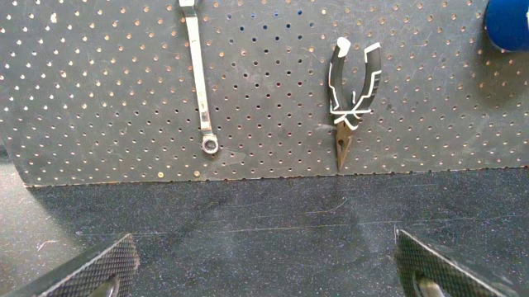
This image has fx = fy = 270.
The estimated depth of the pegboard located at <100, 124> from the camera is 34.9cm.
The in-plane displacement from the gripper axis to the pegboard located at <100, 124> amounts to 22.4cm left and 5.2cm down.
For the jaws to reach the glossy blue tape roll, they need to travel 24.9cm right, 5.5cm up and 26.1cm forward.
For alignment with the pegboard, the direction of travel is left.
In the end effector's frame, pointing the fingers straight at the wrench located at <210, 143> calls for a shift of 8.1cm left and 7.8cm down.
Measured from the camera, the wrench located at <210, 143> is 35.7cm away.
